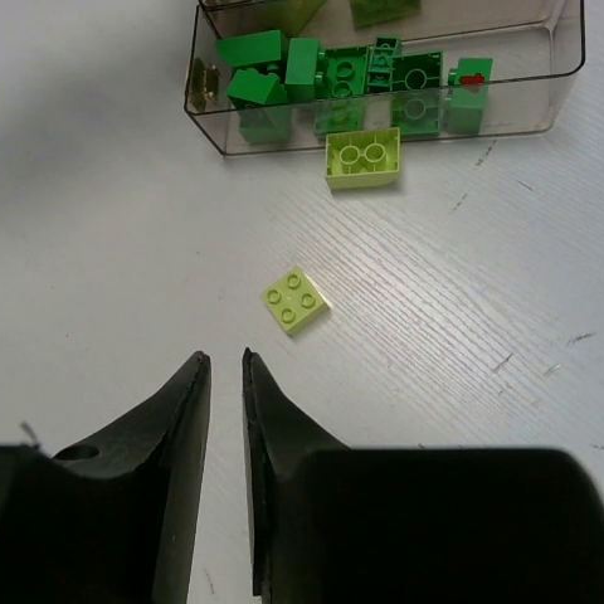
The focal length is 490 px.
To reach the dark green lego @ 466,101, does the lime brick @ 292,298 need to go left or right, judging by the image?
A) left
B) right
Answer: B) right
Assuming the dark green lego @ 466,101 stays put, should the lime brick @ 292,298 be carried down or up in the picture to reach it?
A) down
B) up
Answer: B) up
